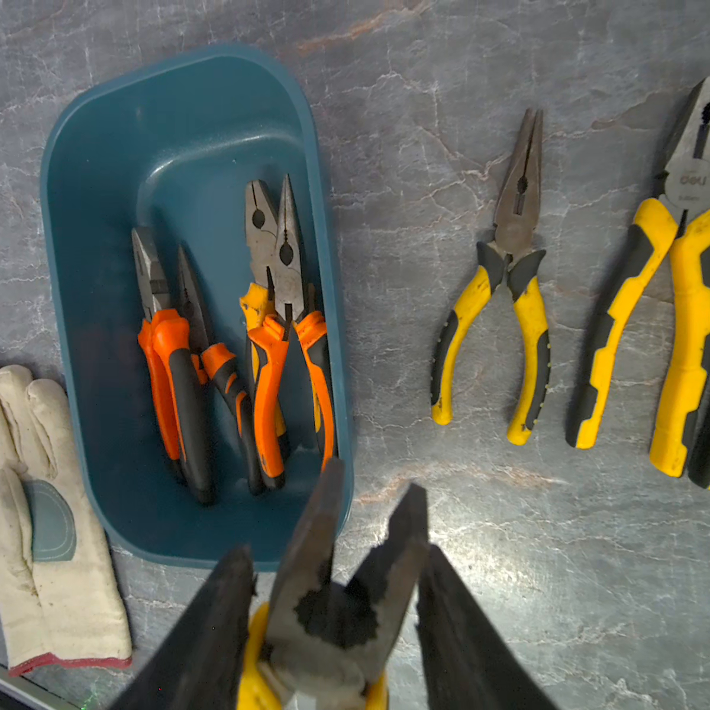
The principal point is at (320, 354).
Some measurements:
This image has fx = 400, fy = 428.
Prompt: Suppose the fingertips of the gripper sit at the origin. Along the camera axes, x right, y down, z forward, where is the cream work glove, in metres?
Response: (-0.266, 0.003, 0.228)

